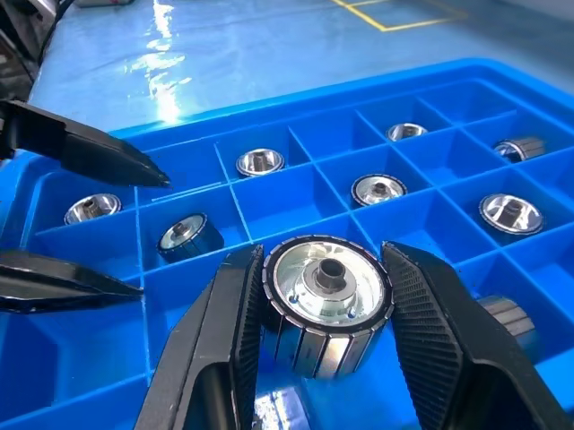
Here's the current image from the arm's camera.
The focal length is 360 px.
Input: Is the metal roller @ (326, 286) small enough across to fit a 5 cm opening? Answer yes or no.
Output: Yes.
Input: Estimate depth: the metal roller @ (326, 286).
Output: 8.5 cm, roughly.
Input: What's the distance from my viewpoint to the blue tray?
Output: Roughly 16.8 cm.
